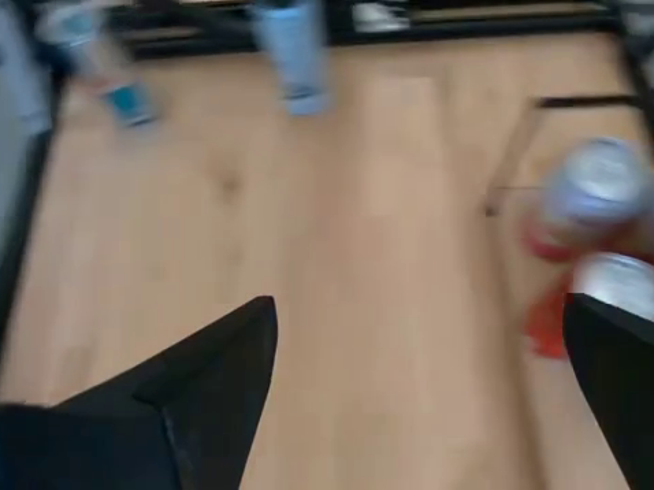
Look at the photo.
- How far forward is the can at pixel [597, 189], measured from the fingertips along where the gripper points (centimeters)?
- 21.2 cm
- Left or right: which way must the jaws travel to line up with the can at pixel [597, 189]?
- right
